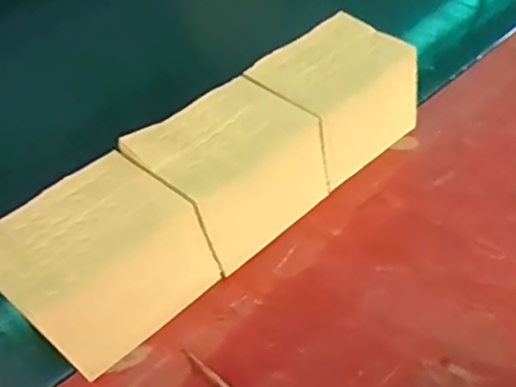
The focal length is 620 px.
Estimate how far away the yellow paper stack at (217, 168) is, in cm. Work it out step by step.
Edge pixels: (189, 104), (291, 225)
Actual size ≈ 17.0 cm
Apparent size = √((291 − 189)² + (225 − 104)²) = 158 px
Depth = focal length × actual size ÷ apparent size = 620 × 17.0 ÷ 158 = 66.7 cm
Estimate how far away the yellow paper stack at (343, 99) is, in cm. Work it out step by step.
Edge pixels: (243, 74), (415, 123)
Actual size ≈ 21.3 cm
Apparent size = √((415 − 243)² + (123 − 74)²) = 179 px
Depth = focal length × actual size ÷ apparent size = 620 × 21.3 ÷ 179 = 73.8 cm
